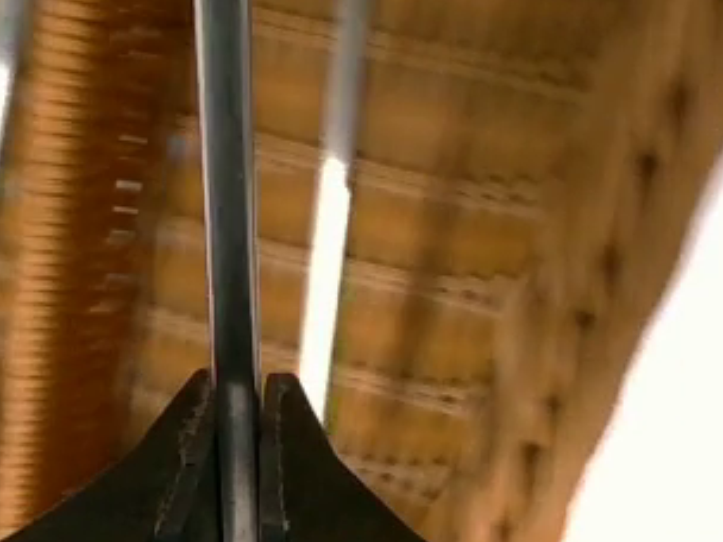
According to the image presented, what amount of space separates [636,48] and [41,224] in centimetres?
10.3

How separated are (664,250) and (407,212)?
0.07 metres

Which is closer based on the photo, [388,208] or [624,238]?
[624,238]

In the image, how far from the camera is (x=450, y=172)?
0.20 metres

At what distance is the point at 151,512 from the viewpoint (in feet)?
0.29

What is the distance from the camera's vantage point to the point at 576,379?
151mm

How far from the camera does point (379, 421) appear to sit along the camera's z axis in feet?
0.74

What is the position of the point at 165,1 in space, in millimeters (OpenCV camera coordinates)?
(-39, -53, 181)

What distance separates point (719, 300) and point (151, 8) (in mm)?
131

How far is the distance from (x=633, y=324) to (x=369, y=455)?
3.98 inches

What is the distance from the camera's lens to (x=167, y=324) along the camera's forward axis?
9.00 inches

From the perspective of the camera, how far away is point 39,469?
19.3cm

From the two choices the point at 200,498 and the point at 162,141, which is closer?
the point at 200,498

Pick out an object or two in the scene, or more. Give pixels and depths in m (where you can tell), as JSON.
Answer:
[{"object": "thin grey stick", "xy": [215, 46]}, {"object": "wicker tray", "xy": [619, 212], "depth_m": 0.141}, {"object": "woven divider", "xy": [84, 141], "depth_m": 0.162}]

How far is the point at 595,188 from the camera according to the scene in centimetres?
14.3

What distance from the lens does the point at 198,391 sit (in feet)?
0.43

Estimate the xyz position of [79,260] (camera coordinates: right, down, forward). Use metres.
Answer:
(-0.055, -0.002, 0.180)

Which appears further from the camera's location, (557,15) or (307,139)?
(307,139)
